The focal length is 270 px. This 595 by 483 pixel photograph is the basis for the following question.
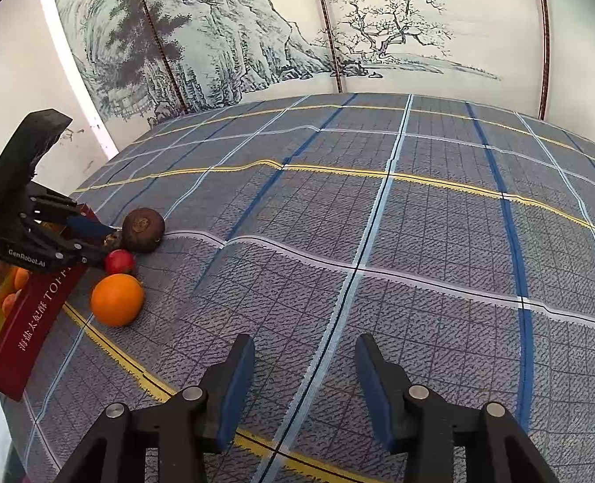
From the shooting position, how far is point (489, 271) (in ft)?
0.44

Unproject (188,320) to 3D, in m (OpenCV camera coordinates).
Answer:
(-0.065, 0.045, 0.146)

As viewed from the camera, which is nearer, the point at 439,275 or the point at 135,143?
the point at 439,275

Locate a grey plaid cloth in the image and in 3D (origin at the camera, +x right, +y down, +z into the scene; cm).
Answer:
[394,237], at (6.3, -0.4, 17.1)

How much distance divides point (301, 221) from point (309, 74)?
557 millimetres

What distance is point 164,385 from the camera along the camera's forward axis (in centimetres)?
10.7

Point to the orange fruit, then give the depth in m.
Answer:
(117, 299), 0.150 m

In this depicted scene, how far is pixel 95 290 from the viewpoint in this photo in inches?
5.90

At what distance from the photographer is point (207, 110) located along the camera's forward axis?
2.076 ft

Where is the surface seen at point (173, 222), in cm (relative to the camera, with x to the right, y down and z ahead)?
(-11.9, -2.0, 24.2)

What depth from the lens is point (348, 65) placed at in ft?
1.77

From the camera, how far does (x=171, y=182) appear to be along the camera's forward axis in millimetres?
321

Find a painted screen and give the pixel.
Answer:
[262, 39]

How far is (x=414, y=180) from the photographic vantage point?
0.21 m

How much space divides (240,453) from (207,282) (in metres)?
0.11

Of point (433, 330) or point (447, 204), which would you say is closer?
point (433, 330)

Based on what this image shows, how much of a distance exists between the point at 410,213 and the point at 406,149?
4.43 inches

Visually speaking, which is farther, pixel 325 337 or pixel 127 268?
pixel 127 268

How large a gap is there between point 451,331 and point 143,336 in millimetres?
186

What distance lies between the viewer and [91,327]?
169mm
